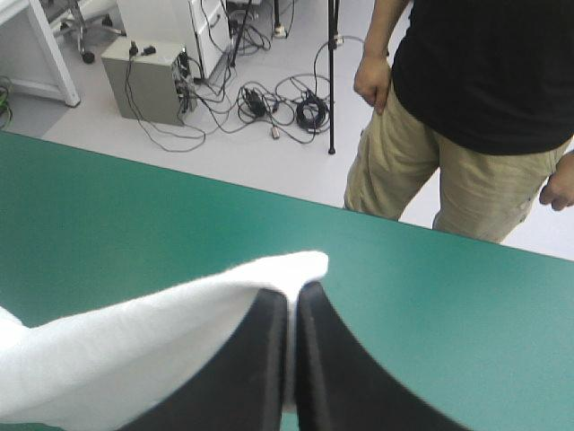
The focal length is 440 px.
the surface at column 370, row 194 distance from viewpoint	1.09 m
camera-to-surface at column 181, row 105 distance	2.08 m
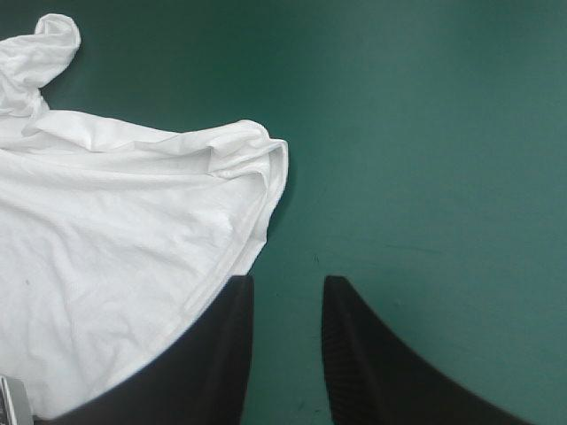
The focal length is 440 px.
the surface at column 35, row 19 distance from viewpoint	0.53 m
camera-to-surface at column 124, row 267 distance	0.42 m
